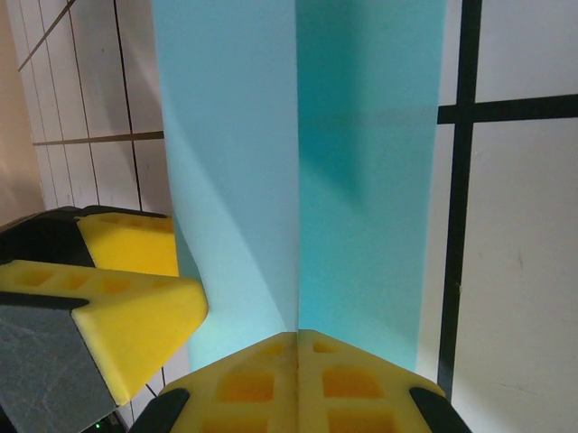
> What's the length of the vector from the surface at 285,265 to the surface at 529,301, in mm?
62 mm
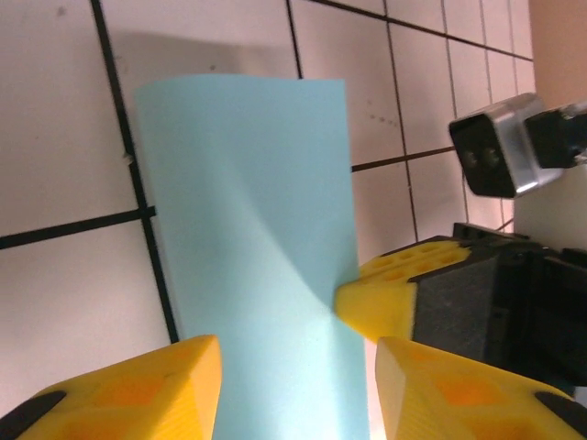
> What's the length of the vector from the surface at 132,266 to the surface at 443,132, in mm?
281 mm
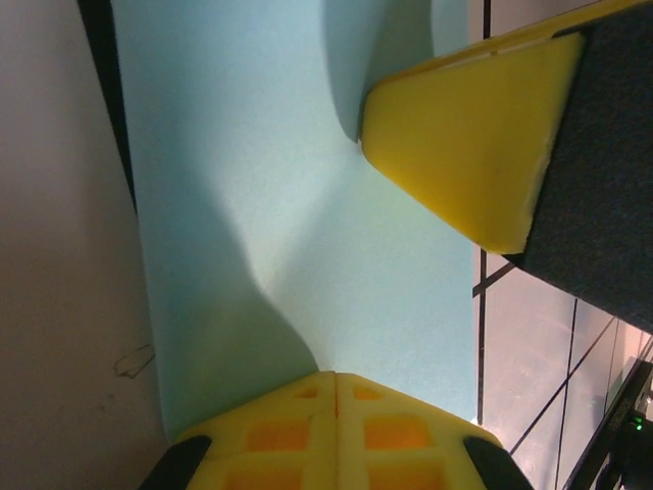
> What's the length of the vector from the surface at 148,409 to the surface at 496,372, in mm?
138 mm
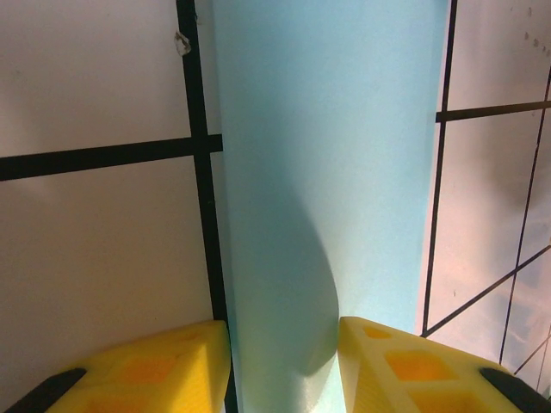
> What's the length of the vector from the surface at 349,237 to the surface at 314,34, in mm?
59 mm
